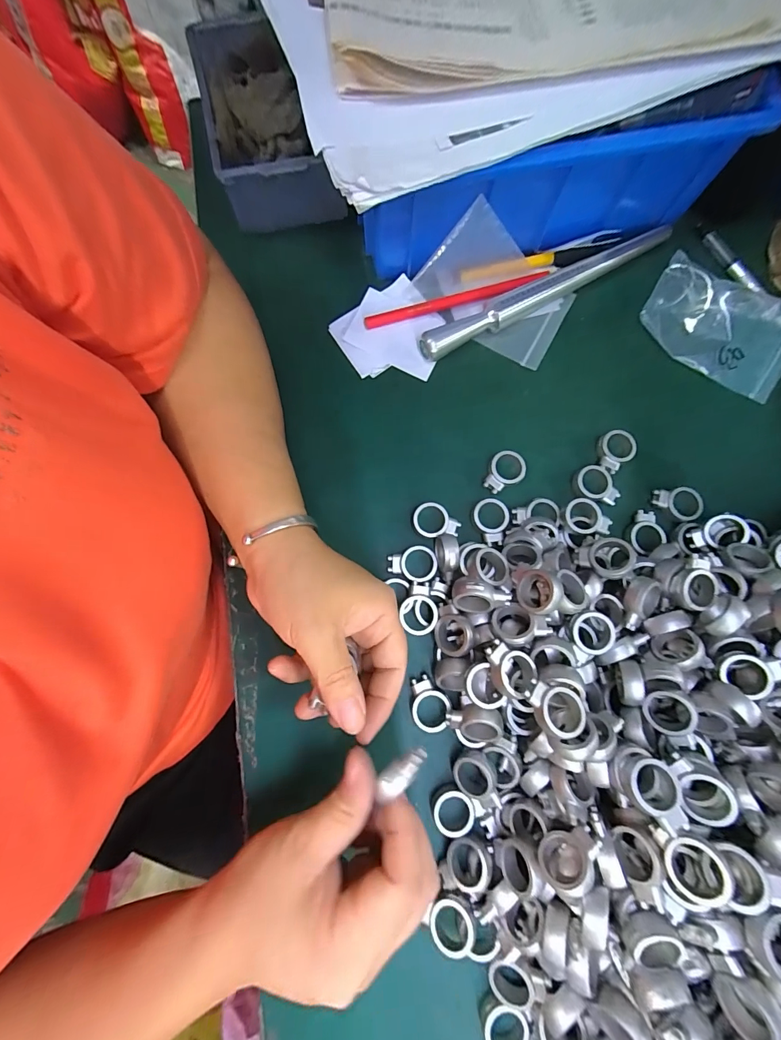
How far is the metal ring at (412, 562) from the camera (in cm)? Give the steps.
Opposite edges: (387, 565), (437, 565)
Actual span ≈ 3.5 cm
Apparent span = 437 − 387 = 50 px
Focal length ≈ 380 px
Depth = focal length × actual span ÷ apparent span = 380 × 3.5 ÷ 50 = 26.6 cm
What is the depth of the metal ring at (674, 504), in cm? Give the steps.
Opposite edges: (651, 504), (703, 504)
Actual span ≈ 3.9 cm
Apparent span = 703 − 651 = 52 px
Depth = focal length × actual span ÷ apparent span = 380 × 3.9 ÷ 52 = 28.5 cm
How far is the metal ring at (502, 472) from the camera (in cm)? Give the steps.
Opposite edges: (501, 451), (501, 491)
Actual span ≈ 3.0 cm
Apparent span = 491 − 451 = 40 px
Depth = focal length × actual span ÷ apparent span = 380 × 3.0 ÷ 40 = 28.5 cm
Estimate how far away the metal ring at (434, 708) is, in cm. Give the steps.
Opposite edges: (425, 674), (425, 732)
Actual span ≈ 3.9 cm
Apparent span = 732 − 674 = 58 px
Depth = focal length × actual span ÷ apparent span = 380 × 3.9 ÷ 58 = 25.6 cm
